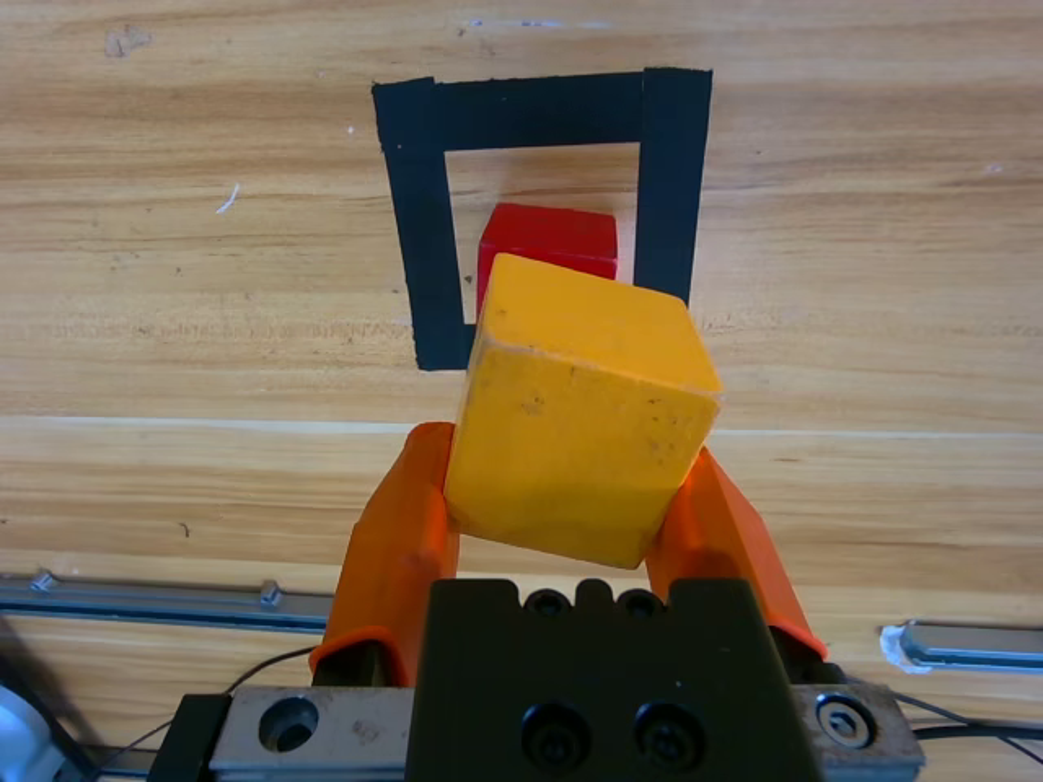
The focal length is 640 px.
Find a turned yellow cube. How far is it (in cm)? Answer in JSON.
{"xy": [589, 411], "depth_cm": 10.8}
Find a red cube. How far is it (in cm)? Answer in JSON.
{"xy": [563, 237], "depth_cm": 18.9}
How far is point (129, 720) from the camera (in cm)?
44.9
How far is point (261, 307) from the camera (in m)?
0.24
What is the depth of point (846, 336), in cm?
22.7
